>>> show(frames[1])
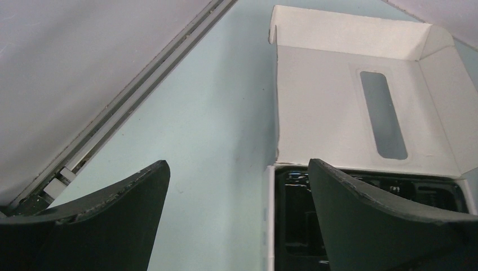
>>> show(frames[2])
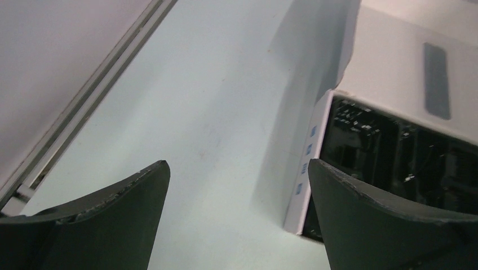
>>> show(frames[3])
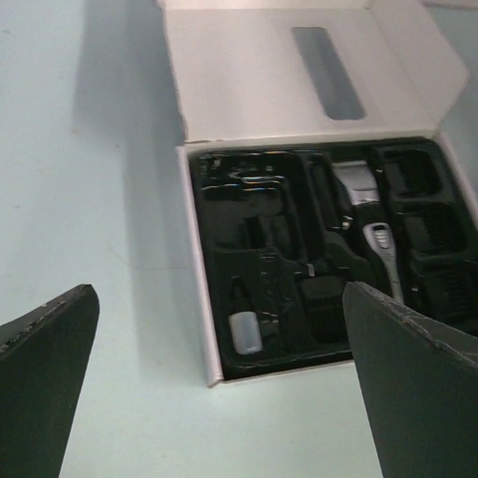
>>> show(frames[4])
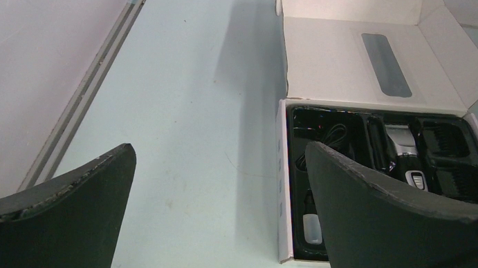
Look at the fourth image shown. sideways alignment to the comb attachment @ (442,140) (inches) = 11.9 to the right
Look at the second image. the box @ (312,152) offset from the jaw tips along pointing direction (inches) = 4.4
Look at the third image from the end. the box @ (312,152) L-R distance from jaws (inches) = 3.9 to the right
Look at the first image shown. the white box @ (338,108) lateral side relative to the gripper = right
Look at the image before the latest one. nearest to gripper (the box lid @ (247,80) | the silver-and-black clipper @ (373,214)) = silver-and-black clipper
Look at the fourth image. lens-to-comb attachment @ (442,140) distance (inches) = 15.8
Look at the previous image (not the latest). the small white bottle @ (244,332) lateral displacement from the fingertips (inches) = 0.7 to the right
